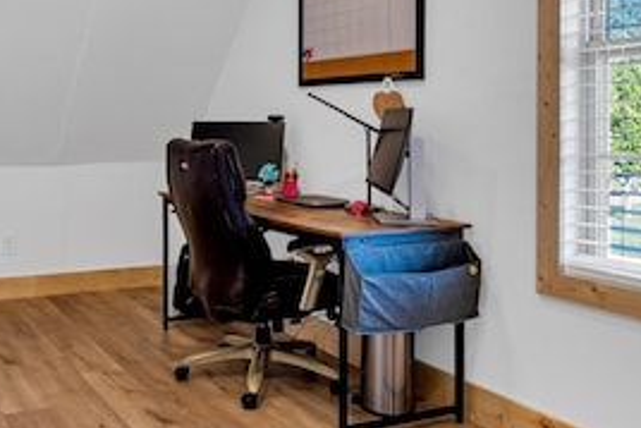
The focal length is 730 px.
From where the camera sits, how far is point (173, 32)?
4132mm

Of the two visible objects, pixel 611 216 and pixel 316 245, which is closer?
pixel 611 216

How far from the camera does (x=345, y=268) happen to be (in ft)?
8.55

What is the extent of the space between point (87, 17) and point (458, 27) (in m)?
2.00

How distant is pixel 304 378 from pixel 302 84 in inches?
57.6

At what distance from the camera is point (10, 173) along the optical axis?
4.33m

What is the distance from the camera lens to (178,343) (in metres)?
3.70

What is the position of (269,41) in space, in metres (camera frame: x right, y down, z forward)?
(-0.30, -0.98, 4.08)

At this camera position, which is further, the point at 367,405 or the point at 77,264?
the point at 77,264

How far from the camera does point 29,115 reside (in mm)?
4068

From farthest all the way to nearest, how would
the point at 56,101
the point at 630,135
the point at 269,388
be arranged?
the point at 56,101, the point at 269,388, the point at 630,135

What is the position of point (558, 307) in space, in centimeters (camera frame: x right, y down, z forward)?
(76, 30, 272)

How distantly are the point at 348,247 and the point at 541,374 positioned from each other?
0.79 m

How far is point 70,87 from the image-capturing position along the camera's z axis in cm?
406

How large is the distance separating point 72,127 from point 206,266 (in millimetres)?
1849

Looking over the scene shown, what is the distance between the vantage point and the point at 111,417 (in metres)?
2.74

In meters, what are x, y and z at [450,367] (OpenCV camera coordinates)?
(0.47, 0.58, 3.11)

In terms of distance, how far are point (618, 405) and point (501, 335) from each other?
0.45 m

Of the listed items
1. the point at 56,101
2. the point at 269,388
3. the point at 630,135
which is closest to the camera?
the point at 630,135

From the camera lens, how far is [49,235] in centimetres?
450

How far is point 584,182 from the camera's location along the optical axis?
2683 millimetres

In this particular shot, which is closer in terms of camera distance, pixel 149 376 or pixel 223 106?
pixel 149 376

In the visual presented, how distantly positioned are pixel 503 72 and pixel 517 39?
0.42ft
